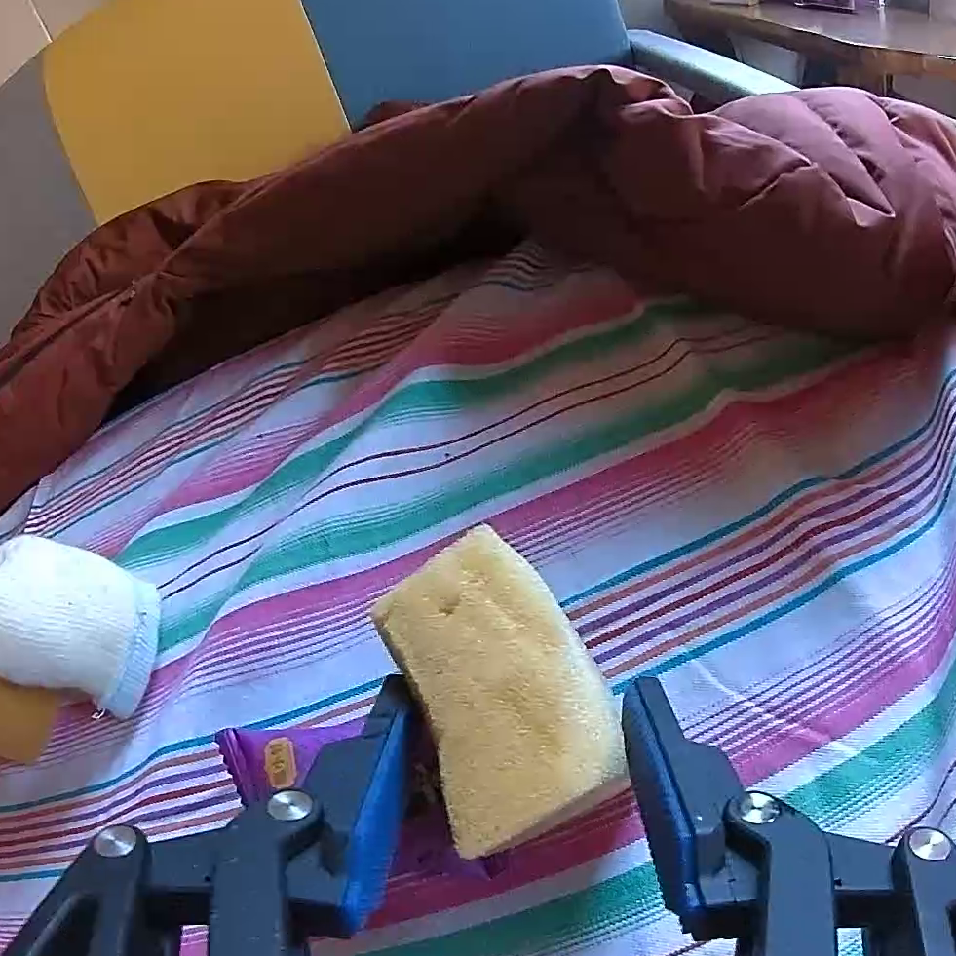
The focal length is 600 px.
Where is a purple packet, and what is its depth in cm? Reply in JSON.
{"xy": [270, 760], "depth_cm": 13.2}
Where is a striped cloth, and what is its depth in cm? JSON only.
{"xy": [774, 522], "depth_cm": 17.0}
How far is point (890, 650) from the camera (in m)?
0.139
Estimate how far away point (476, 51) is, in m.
0.552
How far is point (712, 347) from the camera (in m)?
0.211
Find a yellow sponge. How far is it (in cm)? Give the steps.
Location: (519, 707)
Edges: (424, 712), (587, 652)
Size in the image = √((587 - 424)² + (712 - 652)²) = 174 px
Physical size ≈ 3.0 cm
Depth = focal length · physical size / size in the image = 600 · 3.0 / 174 = 10.3 cm
